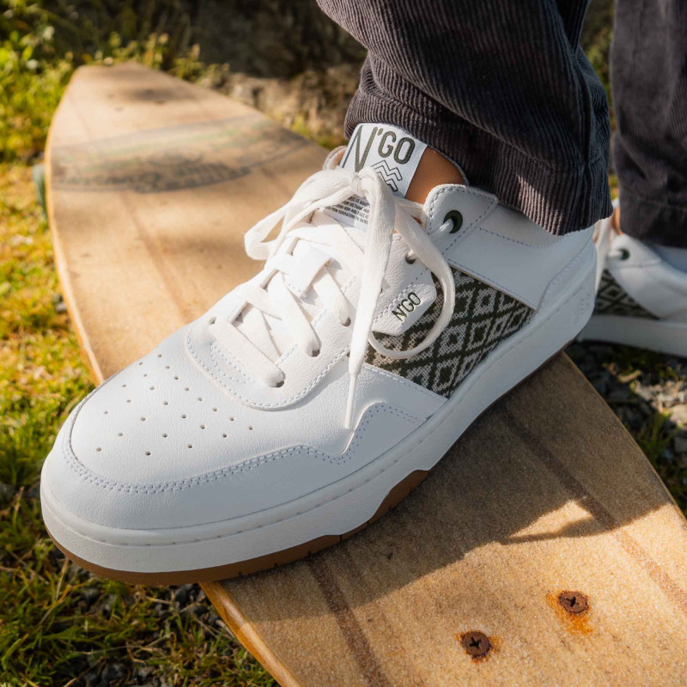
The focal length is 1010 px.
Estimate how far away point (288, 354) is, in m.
0.433
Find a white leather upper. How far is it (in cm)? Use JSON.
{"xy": [293, 426], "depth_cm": 42.5}
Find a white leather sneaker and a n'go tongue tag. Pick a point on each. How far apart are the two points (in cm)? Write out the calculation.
White leather sneaker: at (316, 373), depth ~ 43.1 cm
N'go tongue tag: at (382, 161), depth ~ 44.2 cm
Difference in the image plane ~ 9.7 cm
Depth difference = 44.2 - 43.1 = 1.1 cm
Total distance = sqrt(difference in the image plane**2 + depth difference**2) = sqrt(9.7**2 + 1.1**2) = 9.8 cm
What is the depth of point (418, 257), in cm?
42.9
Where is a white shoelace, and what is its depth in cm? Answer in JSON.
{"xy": [320, 281], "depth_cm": 44.0}
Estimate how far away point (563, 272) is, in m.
0.490
